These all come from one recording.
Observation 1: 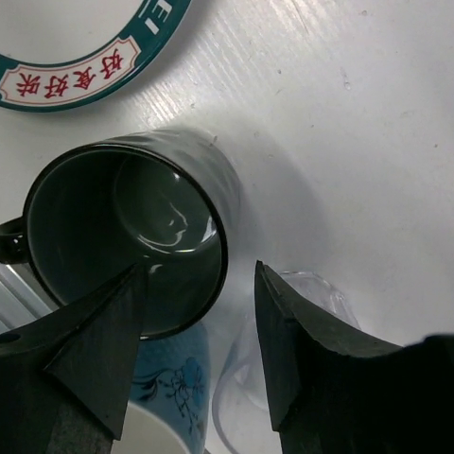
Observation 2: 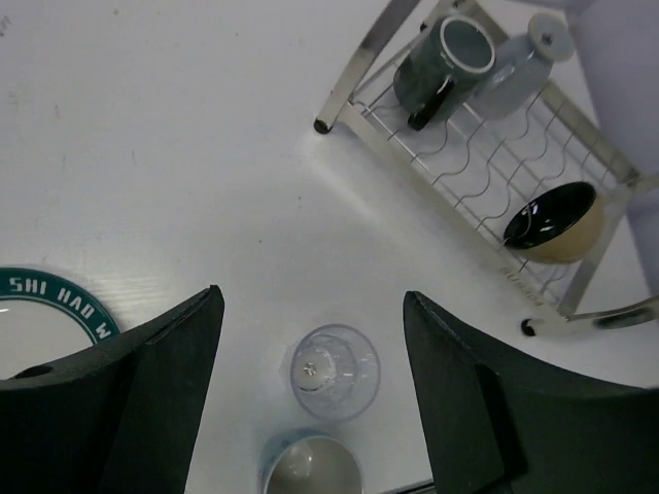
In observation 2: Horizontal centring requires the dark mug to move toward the left.
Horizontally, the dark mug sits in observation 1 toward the left.
